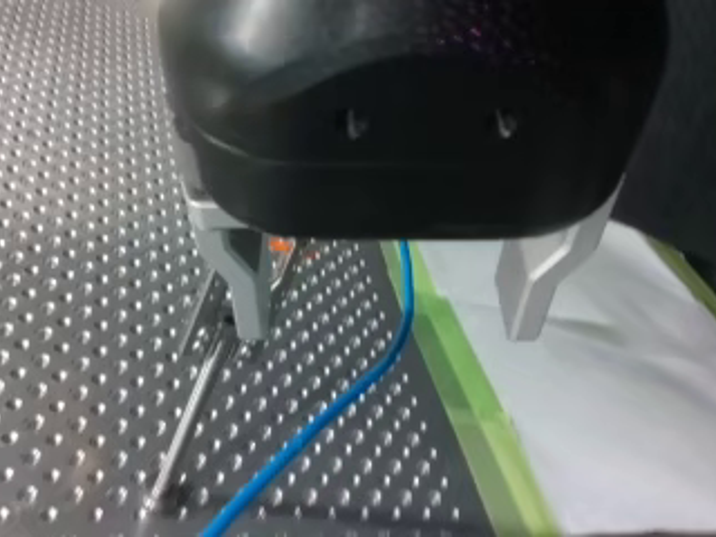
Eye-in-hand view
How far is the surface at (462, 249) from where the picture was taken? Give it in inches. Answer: Depth: 25.4 in.
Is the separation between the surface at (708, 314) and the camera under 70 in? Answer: yes
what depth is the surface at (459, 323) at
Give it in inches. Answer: Maybe 21.5 in.
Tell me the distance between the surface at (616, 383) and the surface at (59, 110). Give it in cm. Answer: Close to 51.0 cm.
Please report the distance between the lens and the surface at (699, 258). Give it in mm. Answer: The depth is 863 mm.
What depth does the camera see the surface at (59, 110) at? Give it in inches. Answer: Looks like 21.5 in.
